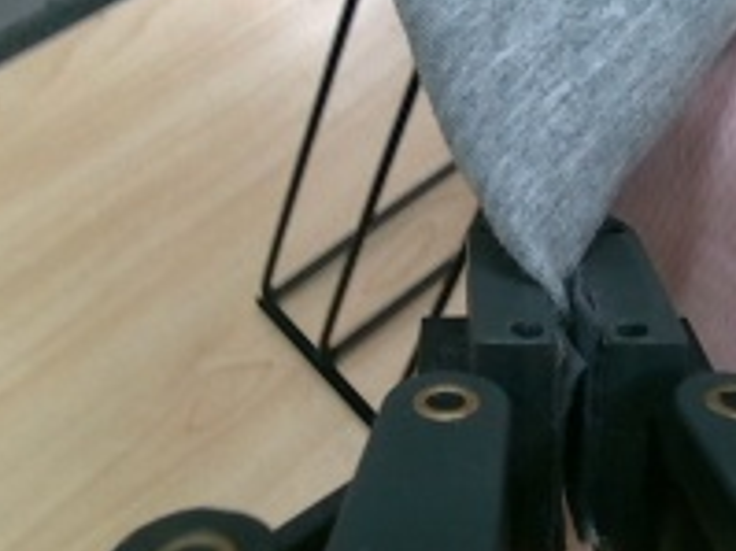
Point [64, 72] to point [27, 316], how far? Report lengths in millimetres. 116
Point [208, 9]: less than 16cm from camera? no
